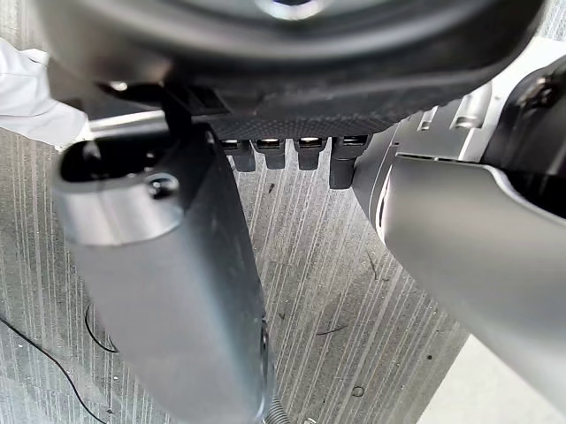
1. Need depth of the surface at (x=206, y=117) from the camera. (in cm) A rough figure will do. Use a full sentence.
Along the camera's viewing axis, the surface at (x=206, y=117) is 7 centimetres out.
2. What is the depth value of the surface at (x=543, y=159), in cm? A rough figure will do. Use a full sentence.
From where the picture was taken, the surface at (x=543, y=159) is about 7 centimetres away.
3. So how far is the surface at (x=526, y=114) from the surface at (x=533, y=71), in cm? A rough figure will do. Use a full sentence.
Measured point to point, the surface at (x=526, y=114) and the surface at (x=533, y=71) are 2 centimetres apart.
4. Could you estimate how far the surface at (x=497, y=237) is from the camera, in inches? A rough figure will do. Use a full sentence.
The range from the camera to the surface at (x=497, y=237) is 3 inches.
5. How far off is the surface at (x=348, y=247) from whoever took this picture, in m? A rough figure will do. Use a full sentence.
Seen from the camera, the surface at (x=348, y=247) lies at a depth of 0.69 metres.
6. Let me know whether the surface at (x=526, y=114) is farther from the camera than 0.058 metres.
Yes
